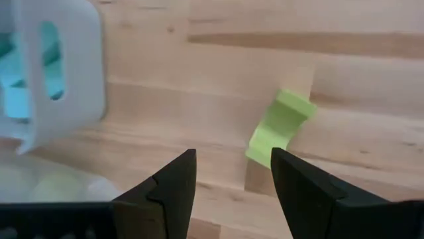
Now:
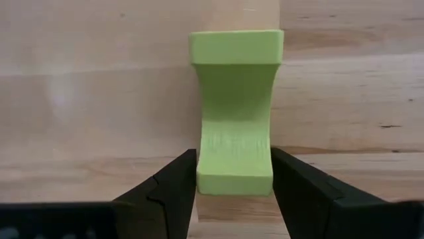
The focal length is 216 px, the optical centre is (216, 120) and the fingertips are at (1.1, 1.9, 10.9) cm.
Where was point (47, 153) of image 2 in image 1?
[168, 132]
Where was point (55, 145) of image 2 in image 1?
[175, 128]
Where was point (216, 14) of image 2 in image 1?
[284, 79]
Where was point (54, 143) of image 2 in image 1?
[175, 126]
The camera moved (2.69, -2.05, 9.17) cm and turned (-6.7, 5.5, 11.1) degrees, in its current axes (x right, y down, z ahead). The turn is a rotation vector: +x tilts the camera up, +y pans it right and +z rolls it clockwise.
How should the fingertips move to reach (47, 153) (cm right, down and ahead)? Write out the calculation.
Match in image 1: (168, 132)
Lens distortion: small
Without the rotation = (168, 132) rotated by (6.7, -5.5, -11.1) degrees = (147, 118)
Shift in x = 147 - 47 = 100 px
Pixels from centre = 147 - 216 = -69 px
Depth = (focal length · move right - pixels from centre · move ahead) / shift = (216 · 2.69 - (-69) · 9.17) / 100 = (581.04 - (-632.73)) / 100 = 1213.77 / 100 = 12.1 cm
Right of the camera = (x - centre x) · depth / focal length = (47 - 216) · 12.1 / 216 = -9.5 cm
Down from the camera = (y - centre y) · depth / focal length = (153 - 120) · 12.1 / 216 = 1.8 cm
From the fingertips = (right, down, depth) - fingertips = (-9.5, 1.8, 12.1) - (1.1, 1.9, 10.9) = (-10.6, -0.1, 1.2) cm
Would the fingertips close on that exact spot? no
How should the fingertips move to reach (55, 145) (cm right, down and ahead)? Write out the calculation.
Match in image 1: (175, 128)
Lens distortion: small
Without the rotation = (175, 128) rotated by (6.7, -5.5, -11.1) degrees = (153, 113)
Shift in x = 153 - 55 = 98 px
Pixels from centre = 153 - 216 = -63 px
Depth = (focal length · move right - pixels from centre · move ahead) / shift = (216 · 2.69 - (-63) · 9.17) / 98 = (581.04 - (-577.71)) / 98 = 1158.75 / 98 = 11.8 cm
Right of the camera = (x - centre x) · depth / focal length = (55 - 216) · 11.8 / 216 = -8.8 cm
Down from the camera = (y - centre y) · depth / focal length = (145 - 120) · 11.8 / 216 = 1.4 cm
From the fingertips = (right, down, depth) - fingertips = (-8.8, 1.4, 11.8) - (1.1, 1.9, 10.9) = (-9.9, -0.5, 0.9) cm
Would the fingertips close on that exact spot? no
